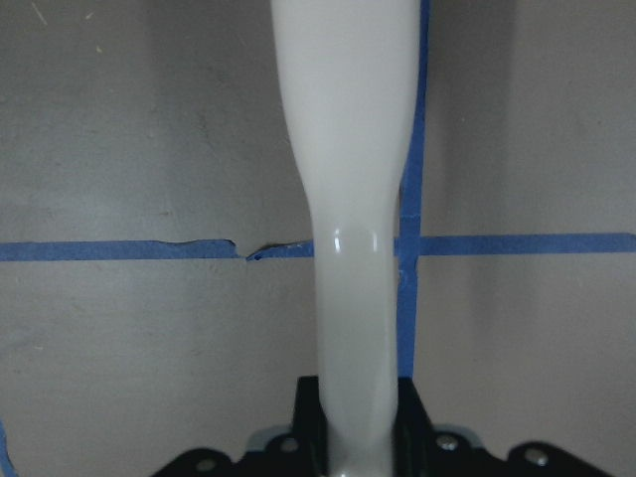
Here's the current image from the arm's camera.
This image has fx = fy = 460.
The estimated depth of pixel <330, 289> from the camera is 0.14 m.
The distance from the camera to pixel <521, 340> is 0.24 m.
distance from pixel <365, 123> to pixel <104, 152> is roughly 0.14 m
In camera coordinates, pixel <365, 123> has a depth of 0.13 m.
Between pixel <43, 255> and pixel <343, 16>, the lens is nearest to pixel <343, 16>.
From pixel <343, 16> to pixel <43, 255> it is 0.19 m.
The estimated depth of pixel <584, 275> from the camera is 0.22 m.
